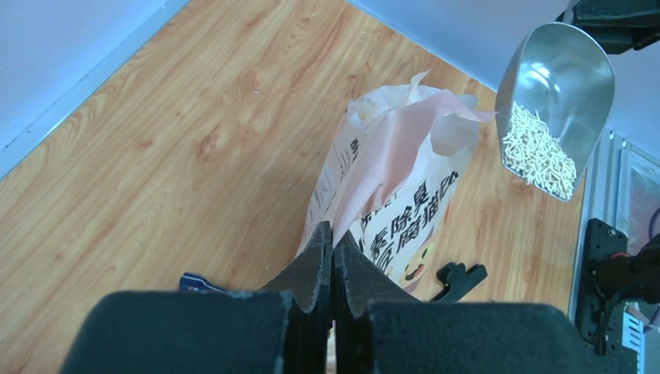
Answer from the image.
Query: Is pixel (x=83, y=77) or pixel (x=584, y=185) the nearer one?
Result: It looks like pixel (x=83, y=77) is nearer.
Query: Pixel (x=249, y=59) closer than 30 cm to the lens? (yes/no)
Result: No
Query: What's the range from the camera to pixel (x=282, y=46)? Measure in cm.
Result: Approximately 51.2 cm.
Query: For the log: distance between pixel (x=282, y=46) and pixel (x=249, y=59)? Measure in cm.
Result: Close to 5.9 cm.
Query: How much more depth does pixel (x=641, y=207) have than pixel (x=193, y=256)? Measure in cm.
Result: Just about 21.7 cm.
